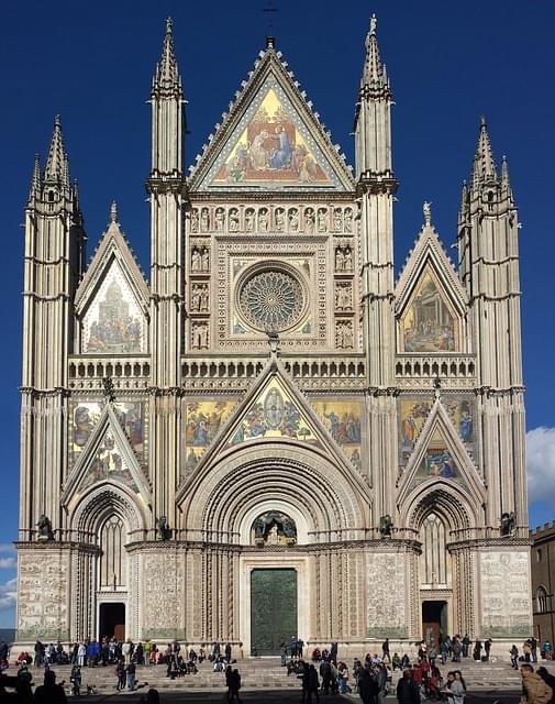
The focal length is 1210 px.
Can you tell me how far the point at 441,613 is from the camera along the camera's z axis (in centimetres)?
4206

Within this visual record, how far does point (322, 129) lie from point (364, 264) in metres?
5.56

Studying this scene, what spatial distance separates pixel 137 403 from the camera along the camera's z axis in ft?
137

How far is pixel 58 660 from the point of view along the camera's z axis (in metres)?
38.5

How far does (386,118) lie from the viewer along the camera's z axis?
43.9 meters

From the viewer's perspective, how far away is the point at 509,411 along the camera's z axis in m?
41.2

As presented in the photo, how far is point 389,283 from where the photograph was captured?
42.2 m

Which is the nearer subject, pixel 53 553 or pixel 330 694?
pixel 330 694

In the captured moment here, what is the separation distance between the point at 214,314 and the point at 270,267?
2.71 metres

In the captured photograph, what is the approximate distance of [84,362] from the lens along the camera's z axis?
138 feet

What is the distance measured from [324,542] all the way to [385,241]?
10773mm

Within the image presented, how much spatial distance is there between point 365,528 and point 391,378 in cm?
520

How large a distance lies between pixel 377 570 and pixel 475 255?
11.7 metres

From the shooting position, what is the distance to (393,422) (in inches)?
1624

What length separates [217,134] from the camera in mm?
44438

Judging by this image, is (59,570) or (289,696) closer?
(289,696)

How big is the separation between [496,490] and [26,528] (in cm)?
1585

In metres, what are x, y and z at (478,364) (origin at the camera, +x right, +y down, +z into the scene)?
(7.01, 0.44, 42.06)

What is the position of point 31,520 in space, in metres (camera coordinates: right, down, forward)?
(-8.26, 5.66, 40.47)

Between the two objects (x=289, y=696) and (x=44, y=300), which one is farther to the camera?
(x=44, y=300)

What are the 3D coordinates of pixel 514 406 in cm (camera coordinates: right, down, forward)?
(811, 186, 4119)
